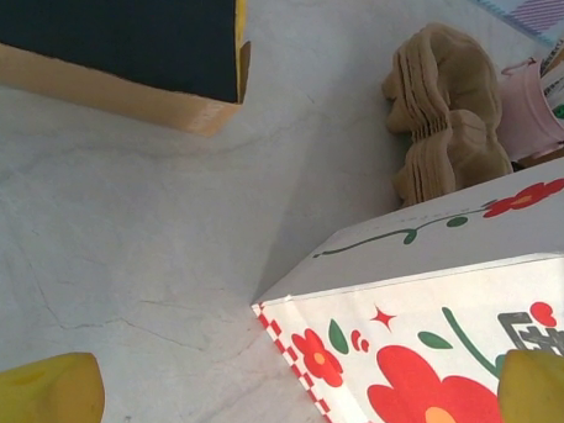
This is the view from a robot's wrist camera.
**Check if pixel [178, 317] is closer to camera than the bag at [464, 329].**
no

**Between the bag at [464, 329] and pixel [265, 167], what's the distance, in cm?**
23.1cm

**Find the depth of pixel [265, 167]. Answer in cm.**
40.7cm

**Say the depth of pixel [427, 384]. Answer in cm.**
25.6cm

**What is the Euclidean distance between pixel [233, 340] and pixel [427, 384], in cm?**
14.7cm

